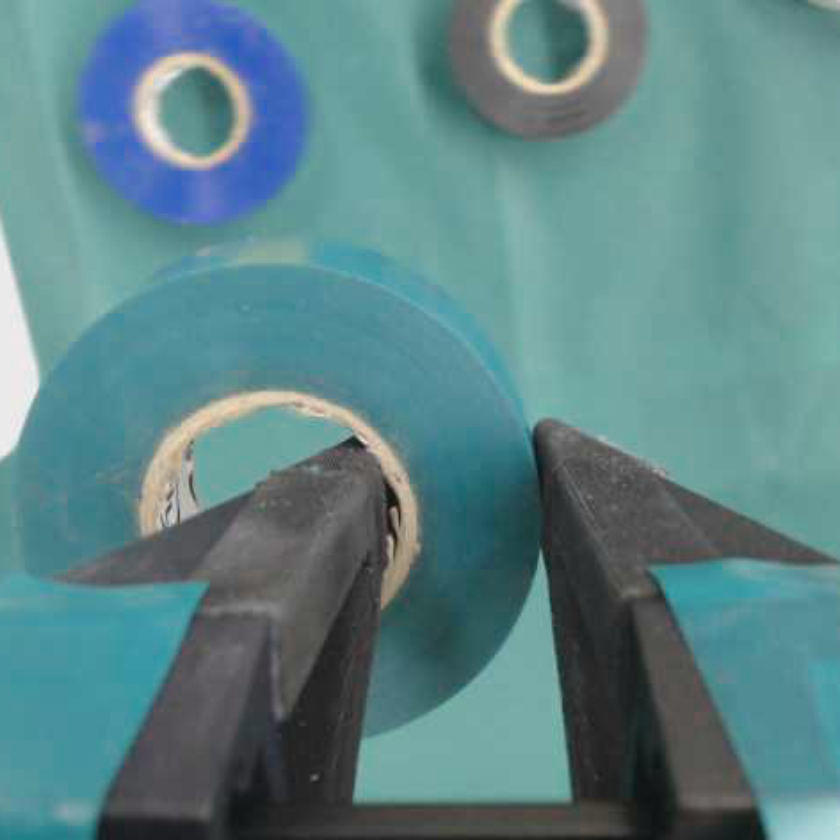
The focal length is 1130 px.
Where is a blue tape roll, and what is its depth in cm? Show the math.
Pixel: (210, 36)
Edge pixels: (80, 112), (306, 112)
Size in the image = 306 - 80 = 226 px
Real size ≈ 7.6 cm
Depth = focal length · real size / size in the image = 1130 · 7.6 / 226 = 38.0 cm
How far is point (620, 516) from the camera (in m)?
0.12
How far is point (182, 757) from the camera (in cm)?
7.0
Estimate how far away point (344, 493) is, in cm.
12.7
